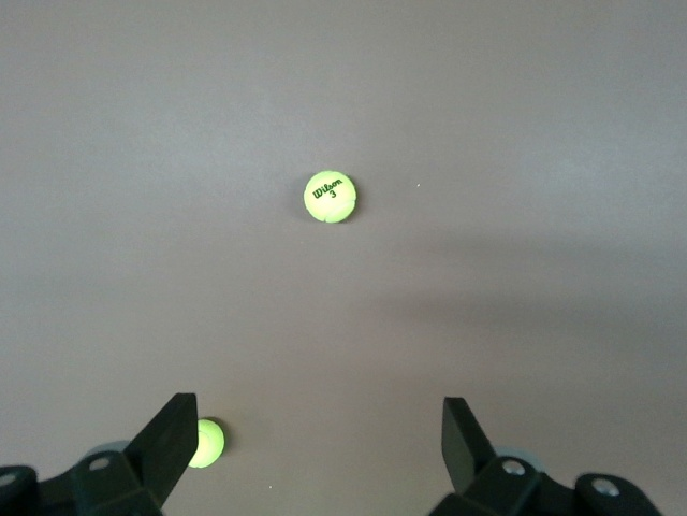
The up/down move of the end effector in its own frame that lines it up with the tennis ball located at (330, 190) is 5 in up.
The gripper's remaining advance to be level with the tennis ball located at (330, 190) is 15 in.
